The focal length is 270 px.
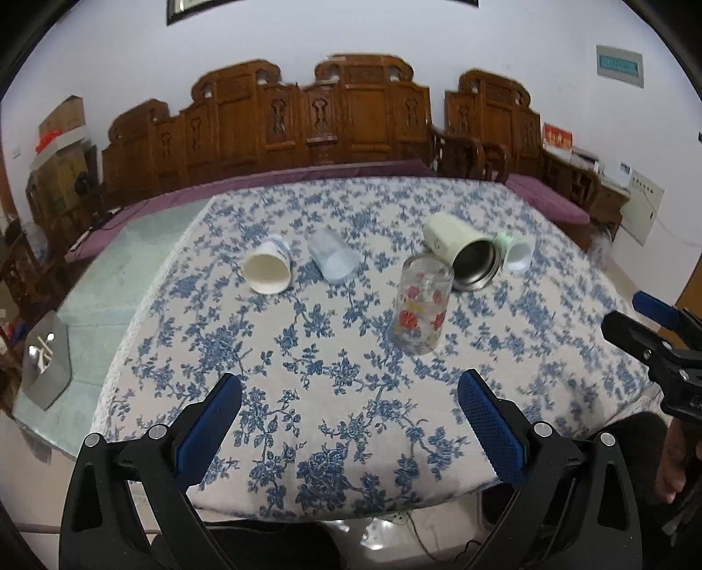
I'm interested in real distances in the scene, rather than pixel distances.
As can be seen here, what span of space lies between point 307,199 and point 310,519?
0.662 meters

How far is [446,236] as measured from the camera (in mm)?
383

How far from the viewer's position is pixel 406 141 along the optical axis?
126.4 cm

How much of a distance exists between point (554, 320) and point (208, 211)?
82.8cm

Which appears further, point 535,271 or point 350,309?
point 535,271

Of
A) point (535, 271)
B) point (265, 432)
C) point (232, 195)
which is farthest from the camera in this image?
point (232, 195)

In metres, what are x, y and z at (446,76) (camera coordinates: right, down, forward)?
(0.547, -1.259, 1.076)

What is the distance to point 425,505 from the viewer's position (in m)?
0.188

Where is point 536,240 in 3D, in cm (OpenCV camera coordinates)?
(44.0, -13.7, 51.9)

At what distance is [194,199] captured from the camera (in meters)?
1.079

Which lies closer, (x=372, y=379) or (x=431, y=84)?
(x=372, y=379)

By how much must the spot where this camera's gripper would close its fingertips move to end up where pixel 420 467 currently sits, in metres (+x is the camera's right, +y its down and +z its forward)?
(0.066, 0.126, 0.082)

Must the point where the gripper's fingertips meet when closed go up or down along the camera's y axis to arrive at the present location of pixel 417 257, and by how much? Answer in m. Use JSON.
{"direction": "up", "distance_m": 0.077}

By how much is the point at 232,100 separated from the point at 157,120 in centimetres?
51.8

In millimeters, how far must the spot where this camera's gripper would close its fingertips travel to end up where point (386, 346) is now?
198

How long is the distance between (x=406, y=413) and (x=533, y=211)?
0.738m

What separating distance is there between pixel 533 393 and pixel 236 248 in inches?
21.71

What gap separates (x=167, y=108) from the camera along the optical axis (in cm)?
101.8

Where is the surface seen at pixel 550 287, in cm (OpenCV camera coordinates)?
(36.7, -1.9, 39.5)

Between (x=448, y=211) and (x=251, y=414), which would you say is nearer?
(x=251, y=414)

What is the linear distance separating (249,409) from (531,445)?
10.61 inches

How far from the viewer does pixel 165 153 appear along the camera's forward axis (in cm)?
114.9

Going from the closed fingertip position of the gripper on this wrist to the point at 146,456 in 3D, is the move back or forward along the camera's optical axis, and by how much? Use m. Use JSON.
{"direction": "back", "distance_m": 0.079}

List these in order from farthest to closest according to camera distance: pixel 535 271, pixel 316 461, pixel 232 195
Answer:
pixel 232 195 → pixel 535 271 → pixel 316 461

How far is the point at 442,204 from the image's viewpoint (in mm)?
632

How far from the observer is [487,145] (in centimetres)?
87.1

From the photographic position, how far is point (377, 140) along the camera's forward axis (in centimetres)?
125.8
